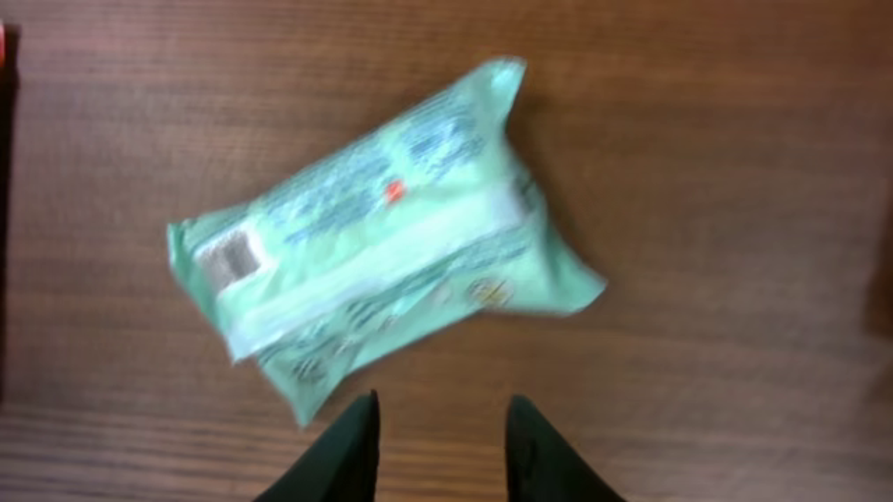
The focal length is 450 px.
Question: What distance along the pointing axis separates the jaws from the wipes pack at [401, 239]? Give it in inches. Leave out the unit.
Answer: 2.0

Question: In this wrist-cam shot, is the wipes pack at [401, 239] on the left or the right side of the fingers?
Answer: left

